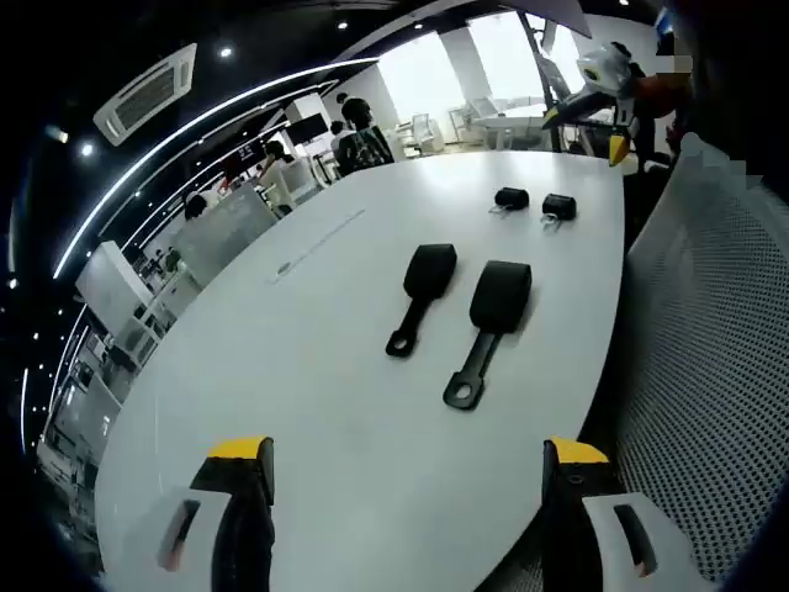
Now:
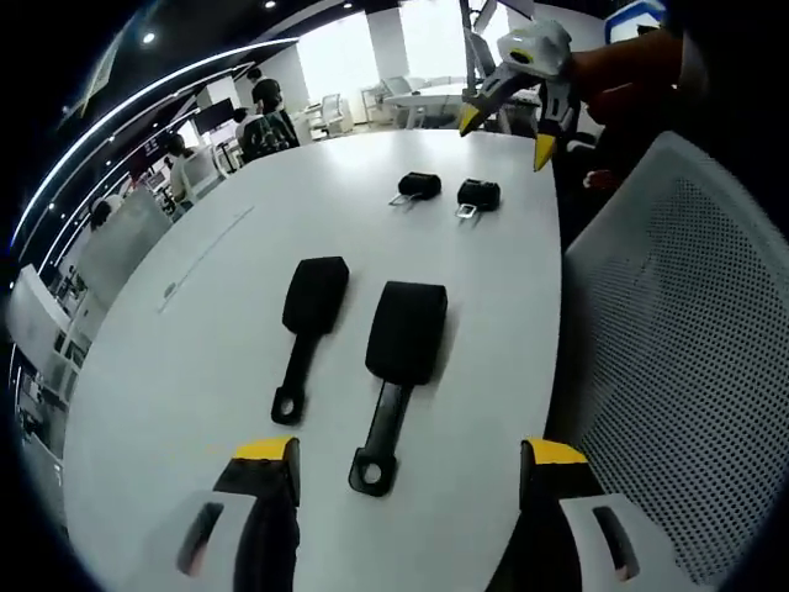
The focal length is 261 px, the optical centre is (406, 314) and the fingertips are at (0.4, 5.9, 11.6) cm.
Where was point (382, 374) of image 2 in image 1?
[480, 324]
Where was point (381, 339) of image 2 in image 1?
[482, 296]
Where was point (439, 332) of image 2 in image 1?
[525, 298]
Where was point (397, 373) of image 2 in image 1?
[492, 322]
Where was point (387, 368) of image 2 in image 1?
[485, 317]
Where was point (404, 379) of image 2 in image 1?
[497, 328]
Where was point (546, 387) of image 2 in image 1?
[601, 356]
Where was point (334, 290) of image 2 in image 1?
[449, 265]
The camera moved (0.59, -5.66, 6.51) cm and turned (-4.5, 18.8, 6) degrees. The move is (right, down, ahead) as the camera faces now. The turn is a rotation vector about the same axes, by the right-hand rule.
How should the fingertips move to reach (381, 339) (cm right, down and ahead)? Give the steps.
Match in image 1: (482, 296)
Lens distortion: small
Without the rotation = (482, 296) rotated by (4.5, -18.8, -6) degrees = (391, 273)
Disparity in y = 273 - 339 = -66 px
Pixels from centre = 273 - 314 = -41 px
Depth = (focal length * move down - pixels from centre * move ahead) / disparity = (261 * (-5.66) - (-41) * 6.51) / (-66) = (-1477.26 - (-266.91)) / (-66) = -1210.35 / (-66) = 18.3 cm
Right of the camera = (x - centre x) * depth / focal length = (381 - 406) * 18.3 / 261 = -1.8 cm
Down from the camera = (y - centre y) * depth / focal length = (339 - 314) * 18.3 / 261 = 1.8 cm
Offset = (right, down, depth) - fingertips = (-1.8, 1.8, 18.3) - (0.4, 5.9, 11.6) = (-2.2, -4.1, 6.7) cm
Between the fingers? no
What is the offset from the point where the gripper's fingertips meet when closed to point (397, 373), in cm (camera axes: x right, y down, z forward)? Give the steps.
Match in image 1: (492, 322)
Lens distortion: small
Without the rotation = (492, 322) rotated by (4.5, -18.8, -6) degrees = (403, 297)
Disparity in y = 297 - 373 = -76 px
Pixels from centre = 297 - 314 = -17 px
Depth = (focal length * move down - pixels from centre * move ahead) / disparity = (261 * (-5.66) - (-17) * 6.51) / (-76) = (-1477.26 - (-110.67)) / (-76) = -1366.59 / (-76) = 18.0 cm
Right of the camera = (x - centre x) * depth / focal length = (397 - 406) * 18.0 / 261 = -0.6 cm
Down from the camera = (y - centre y) * depth / focal length = (373 - 314) * 18.0 / 261 = 4.1 cm
Offset = (right, down, depth) - fingertips = (-0.6, 4.1, 18.0) - (0.4, 5.9, 11.6) = (-1.0, -1.8, 6.4) cm
Between the fingers? no
